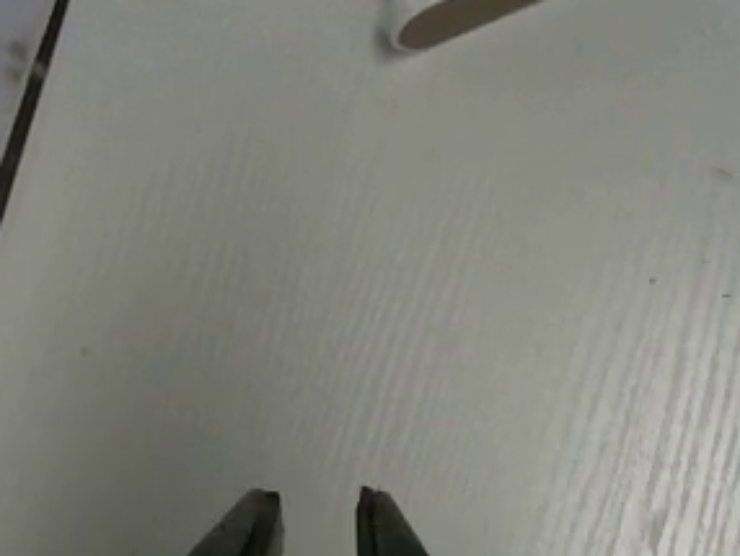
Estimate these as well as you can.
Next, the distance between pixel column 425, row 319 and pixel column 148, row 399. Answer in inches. 3.3
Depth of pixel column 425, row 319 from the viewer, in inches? 11.5
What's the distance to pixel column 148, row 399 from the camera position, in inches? 11.6
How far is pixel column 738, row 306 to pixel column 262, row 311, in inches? 5.3
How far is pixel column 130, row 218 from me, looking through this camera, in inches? 12.0
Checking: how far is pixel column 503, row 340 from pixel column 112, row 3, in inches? 6.2
